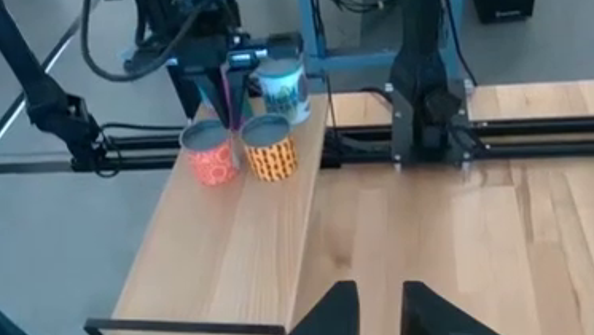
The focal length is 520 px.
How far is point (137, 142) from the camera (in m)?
0.96
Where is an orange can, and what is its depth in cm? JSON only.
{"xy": [206, 137], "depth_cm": 64.1}
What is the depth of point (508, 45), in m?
2.48
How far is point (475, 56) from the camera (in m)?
2.45
